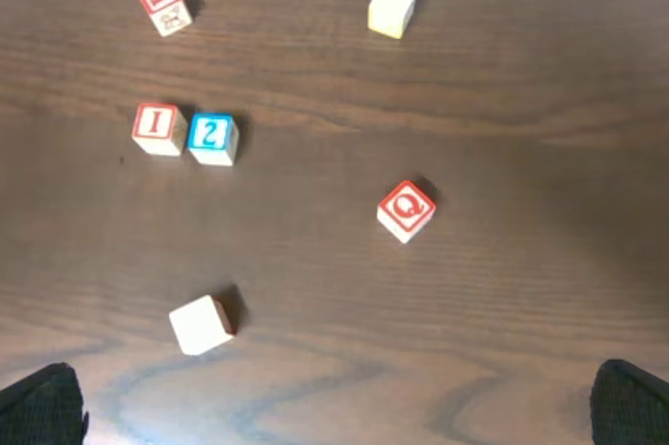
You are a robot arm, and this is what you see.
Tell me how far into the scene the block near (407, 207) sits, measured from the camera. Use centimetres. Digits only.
37.3
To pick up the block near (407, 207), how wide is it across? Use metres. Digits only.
0.035
